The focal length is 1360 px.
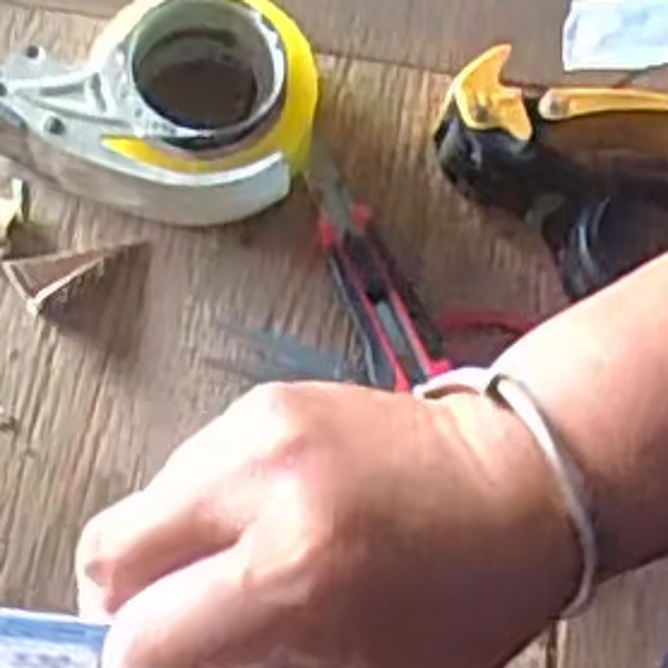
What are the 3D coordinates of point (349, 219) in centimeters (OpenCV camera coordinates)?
(0.8, -5.9, 70.1)

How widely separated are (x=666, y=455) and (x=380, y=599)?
82 mm

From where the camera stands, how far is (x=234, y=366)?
0.675 metres

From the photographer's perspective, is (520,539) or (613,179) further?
(613,179)

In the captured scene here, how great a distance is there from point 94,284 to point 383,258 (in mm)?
148

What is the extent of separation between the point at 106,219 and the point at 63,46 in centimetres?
10.5

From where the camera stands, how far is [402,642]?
319 mm

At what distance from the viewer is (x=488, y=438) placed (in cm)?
33.6

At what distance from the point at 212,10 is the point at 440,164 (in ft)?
0.485

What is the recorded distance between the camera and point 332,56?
2.417 ft

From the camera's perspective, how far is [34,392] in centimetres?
66.7

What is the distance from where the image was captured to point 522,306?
2.314 feet

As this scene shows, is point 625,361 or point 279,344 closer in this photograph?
point 625,361

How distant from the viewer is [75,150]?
2.084 ft

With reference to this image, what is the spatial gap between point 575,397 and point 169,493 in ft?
0.334

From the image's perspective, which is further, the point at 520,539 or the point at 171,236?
the point at 171,236

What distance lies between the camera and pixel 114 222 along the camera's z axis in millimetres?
696

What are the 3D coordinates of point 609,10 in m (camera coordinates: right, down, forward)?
(0.152, -0.180, 0.763)

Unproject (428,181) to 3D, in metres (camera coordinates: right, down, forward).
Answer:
(0.050, -0.081, 0.722)

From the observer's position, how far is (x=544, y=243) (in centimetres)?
71.9

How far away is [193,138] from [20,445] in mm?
173
